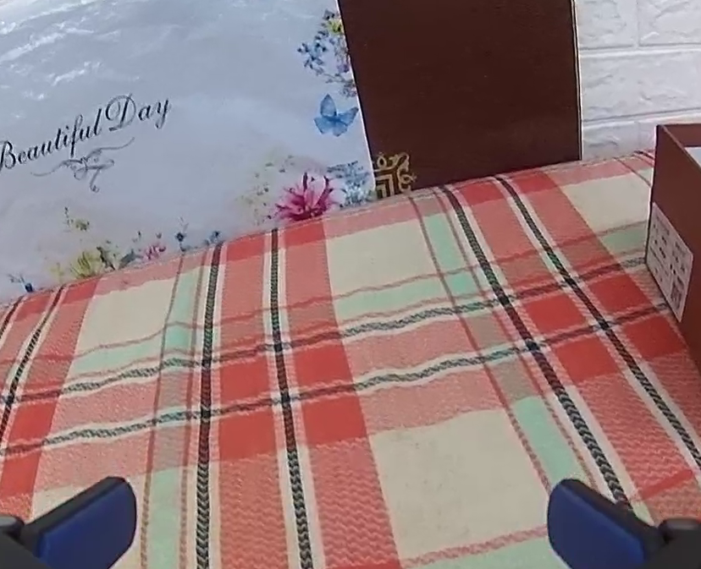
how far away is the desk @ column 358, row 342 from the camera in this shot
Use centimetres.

38.4cm

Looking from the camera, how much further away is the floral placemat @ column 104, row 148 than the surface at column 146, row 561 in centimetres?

21.3cm

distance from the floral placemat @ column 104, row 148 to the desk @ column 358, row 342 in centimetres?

27.1cm

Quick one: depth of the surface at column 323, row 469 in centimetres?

30.4cm

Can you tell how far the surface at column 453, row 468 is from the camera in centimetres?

29.3cm

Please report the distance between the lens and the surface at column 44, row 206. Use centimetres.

49.4cm

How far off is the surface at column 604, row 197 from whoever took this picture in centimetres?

47.0cm

